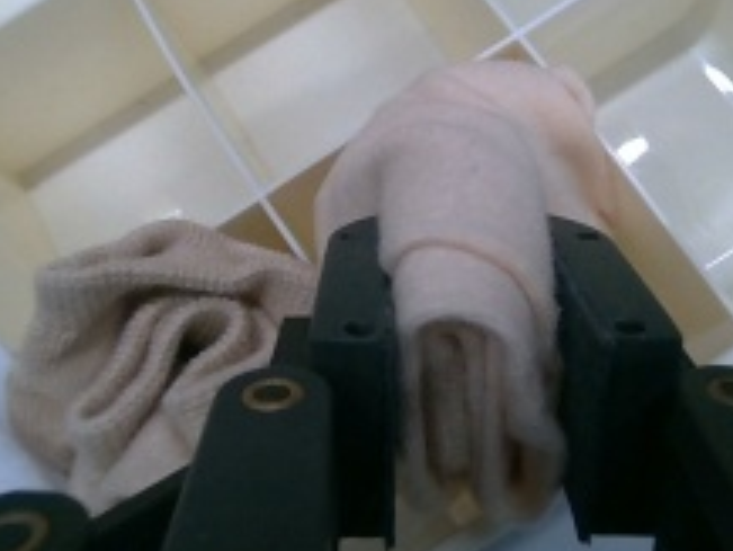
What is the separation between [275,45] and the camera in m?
0.19

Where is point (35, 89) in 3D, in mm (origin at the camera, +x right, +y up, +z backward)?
(-76, 43, -169)

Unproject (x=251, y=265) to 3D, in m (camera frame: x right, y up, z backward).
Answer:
(-0.017, 0.002, -0.107)

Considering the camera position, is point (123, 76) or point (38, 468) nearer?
point (38, 468)

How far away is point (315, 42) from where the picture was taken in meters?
0.19

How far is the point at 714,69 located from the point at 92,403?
158mm

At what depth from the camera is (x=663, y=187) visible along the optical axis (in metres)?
0.17

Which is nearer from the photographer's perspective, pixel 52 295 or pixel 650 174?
pixel 52 295

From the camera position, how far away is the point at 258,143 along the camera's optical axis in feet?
0.61

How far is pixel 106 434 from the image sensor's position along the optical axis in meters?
0.10

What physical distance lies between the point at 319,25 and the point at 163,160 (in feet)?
0.18

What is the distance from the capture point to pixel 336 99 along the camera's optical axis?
18.6 cm

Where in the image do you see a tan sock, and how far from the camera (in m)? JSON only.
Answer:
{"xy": [136, 339], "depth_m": 0.109}

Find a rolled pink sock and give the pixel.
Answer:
(467,289)

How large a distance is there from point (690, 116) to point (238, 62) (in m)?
0.12

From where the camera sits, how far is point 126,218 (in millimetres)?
189

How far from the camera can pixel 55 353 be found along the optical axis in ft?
0.37

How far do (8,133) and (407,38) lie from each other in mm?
101

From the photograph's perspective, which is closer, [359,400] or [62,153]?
[359,400]
